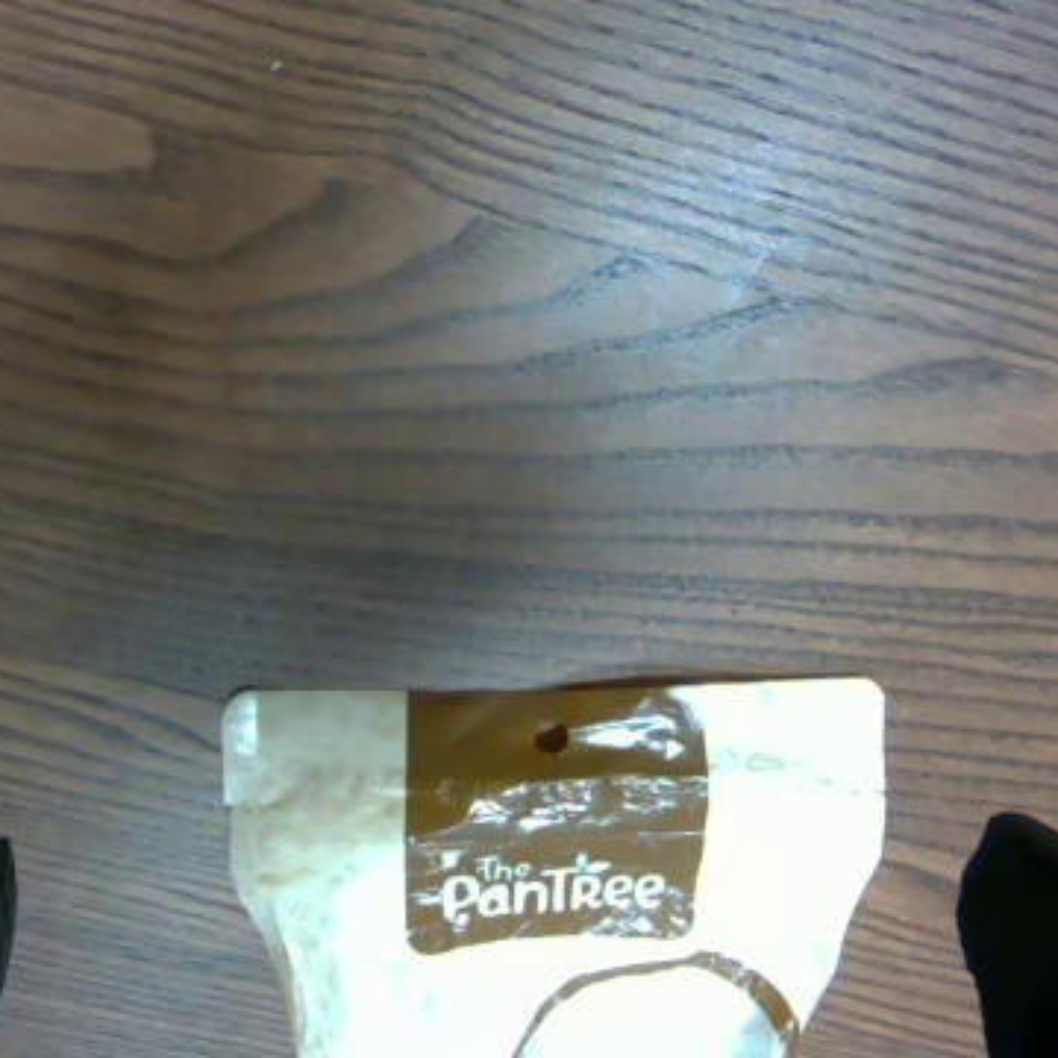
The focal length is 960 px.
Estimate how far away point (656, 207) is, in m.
0.195
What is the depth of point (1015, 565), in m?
0.218
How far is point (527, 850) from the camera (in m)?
0.222
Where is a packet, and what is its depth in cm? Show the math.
Pixel: (551, 868)
Edges: (235, 879), (873, 866)
Span in pixels = √((873 − 235)² + (879 − 866)²) = 638 px
Actual span ≈ 15.4 cm
Distance = focal length × actual span ÷ span in pixels = 960 × 15.4 ÷ 638 = 23.2 cm
